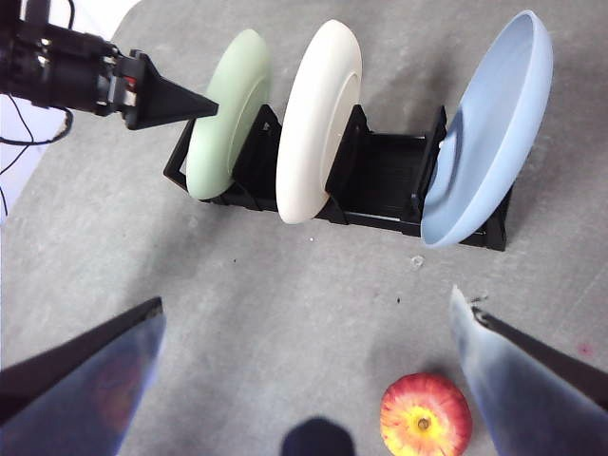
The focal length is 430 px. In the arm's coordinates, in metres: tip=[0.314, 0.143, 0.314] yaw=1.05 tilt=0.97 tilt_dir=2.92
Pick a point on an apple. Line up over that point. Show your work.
Apple: at (427, 416)
Going straight down, the gripper lands at: (432, 413)
Offset right in the picture ≈ -0.005 m
Offset up in the picture ≈ -0.002 m
Picture right, in the arm's axes = (cos(yaw), sin(yaw)) = (cos(1.05), sin(1.05)) = (0.498, 0.867)
Picture up, in the arm's axes = (-sin(yaw), cos(yaw)) = (-0.867, 0.498)
Move = offset right * picture right + offset up * picture up = -0.005 * (0.498, 0.867) + (-0.002) * (-0.867, 0.498) = (-0.001, -0.005) m
Target = tip + move = (0.314, 0.143) + (-0.001, -0.005) = (0.313, 0.138) m
Distance to move = sqrt((-0.001)^2 + (-0.005)^2) = 0.005 m
Lined up already (within 0.02 m)? 0.005 < 0.02, so yes
